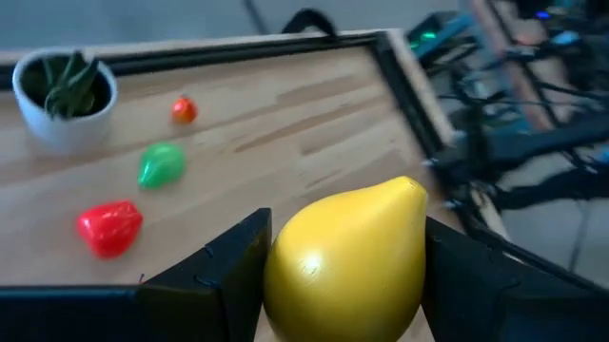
A gripper starting at the camera moves straight at a fixed speed. Which of the yellow toy lemon or the red strawberry at pixel (108,226) takes less time to reach?
[A] the red strawberry
[B] the yellow toy lemon
[B] the yellow toy lemon
To crop the green fruit at pixel (161,163) out of the photo while keeping the yellow toy lemon, which edge should you trim from: bottom or top?
[A] top
[B] bottom
[A] top
Counting items across the picture from one side, which side, left or right, should you count from for the green fruit at pixel (161,163) to be counted after the yellow toy lemon?
[A] right
[B] left
[A] right
Wiping the photo from its right edge toward its left edge, which gets reached sooner, the red strawberry at pixel (108,226) or the yellow toy lemon?
[A] the red strawberry
[B] the yellow toy lemon
[B] the yellow toy lemon
Which sideways error, left or right from the camera's view, does the red strawberry at pixel (108,226) have when the gripper is the reference?
[A] left
[B] right
[A] left
Scanning the photo bottom row first and moving up, which gets encountered earlier, the red strawberry at pixel (108,226) or the green fruit at pixel (161,163)?
[A] the red strawberry
[B] the green fruit
[A] the red strawberry
